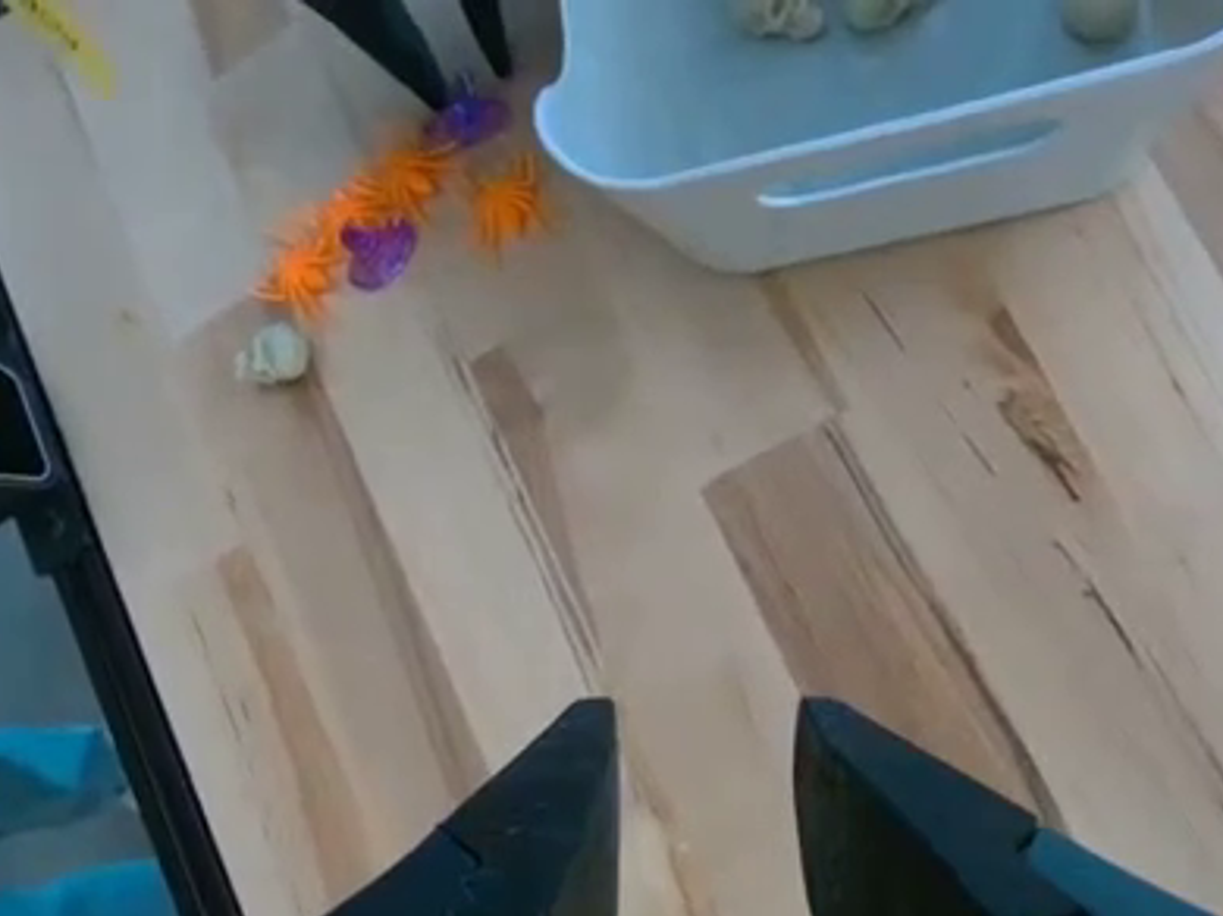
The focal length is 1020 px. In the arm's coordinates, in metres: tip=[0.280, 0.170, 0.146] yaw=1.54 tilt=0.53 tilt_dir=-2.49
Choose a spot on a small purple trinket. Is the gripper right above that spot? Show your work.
Small purple trinket: at (377, 246)
Going straight down, the gripper lands at: (878, 665)
Offset right in the picture ≈ -0.142 m
Offset up in the picture ≈ 0.120 m
Picture right, in the arm's axes = (cos(yaw), sin(yaw)) = (cos(1.54), sin(1.54)) = (0.031, 1.000)
Picture up, in the arm's axes = (-sin(yaw), cos(yaw)) = (-1.000, 0.031)
Move = offset right · picture right + offset up · picture up = -0.142 · (0.031, 1.000) + 0.120 · (-1.000, 0.031) = (-0.124, -0.138) m
Goal = tip + move = (0.280, 0.170) + (-0.124, -0.138) = (0.156, 0.032) m
Distance to move = √((-0.124)² + (-0.138)²) = 0.186 m
Lined up (within 0.02 m)? 0.186 ≥ 0.02, so no
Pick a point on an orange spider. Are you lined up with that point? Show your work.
Orange spider: at (503, 192)
Going straight down, the gripper lands at: (878, 665)
Offset right in the picture ≈ -0.102 m
Offset up in the picture ≈ 0.132 m
Picture right, in the arm's axes = (cos(yaw), sin(yaw)) = (cos(1.54), sin(1.54)) = (0.031, 1.000)
Picture up, in the arm's axes = (-sin(yaw), cos(yaw)) = (-1.000, 0.031)
Move = offset right · picture right + offset up · picture up = -0.102 · (0.031, 1.000) + 0.132 · (-1.000, 0.031) = (-0.135, -0.098) m
Goal = tip + move = (0.280, 0.170) + (-0.135, -0.098) = (0.145, 0.072) m
Distance to move = √((-0.135)² + (-0.098)²) = 0.167 m
Lined up (within 0.02 m)? 0.167 ≥ 0.02, so no
